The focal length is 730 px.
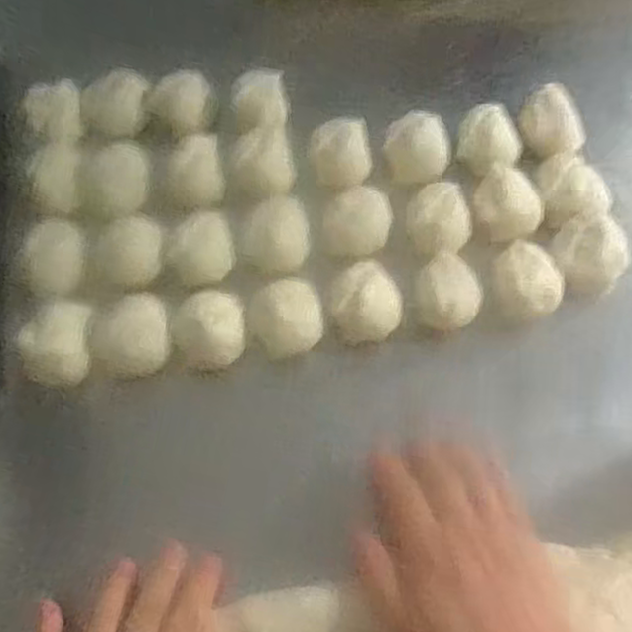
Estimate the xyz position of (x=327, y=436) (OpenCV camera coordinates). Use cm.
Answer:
(0.8, 8.0, 49.4)

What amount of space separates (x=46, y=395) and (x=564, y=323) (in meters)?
0.372

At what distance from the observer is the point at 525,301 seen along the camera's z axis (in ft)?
1.646

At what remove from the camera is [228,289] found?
1.742 ft

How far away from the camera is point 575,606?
397 millimetres

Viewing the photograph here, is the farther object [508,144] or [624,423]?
[508,144]

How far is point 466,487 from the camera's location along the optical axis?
0.426 metres

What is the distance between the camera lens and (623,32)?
0.648m

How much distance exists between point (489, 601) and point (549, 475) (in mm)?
135

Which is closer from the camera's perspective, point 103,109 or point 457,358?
point 457,358

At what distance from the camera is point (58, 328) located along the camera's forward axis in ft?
1.598

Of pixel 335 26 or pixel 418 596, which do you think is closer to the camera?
pixel 418 596

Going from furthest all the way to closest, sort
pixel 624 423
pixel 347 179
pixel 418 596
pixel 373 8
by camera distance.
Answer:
pixel 373 8, pixel 347 179, pixel 624 423, pixel 418 596

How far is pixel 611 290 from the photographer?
0.526 m

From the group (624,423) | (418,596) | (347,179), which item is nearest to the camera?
(418,596)

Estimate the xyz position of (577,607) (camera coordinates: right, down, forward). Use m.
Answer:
(0.140, 0.156, 0.397)

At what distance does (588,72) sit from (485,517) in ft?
1.376

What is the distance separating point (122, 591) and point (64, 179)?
0.299 meters

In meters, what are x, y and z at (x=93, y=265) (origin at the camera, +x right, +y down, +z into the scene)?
(-0.160, -0.037, 0.527)

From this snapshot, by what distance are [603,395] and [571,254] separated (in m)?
0.101

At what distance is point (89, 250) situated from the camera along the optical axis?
0.537 m

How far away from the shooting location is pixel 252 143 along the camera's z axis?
0.538 m

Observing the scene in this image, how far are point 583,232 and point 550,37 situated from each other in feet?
0.762
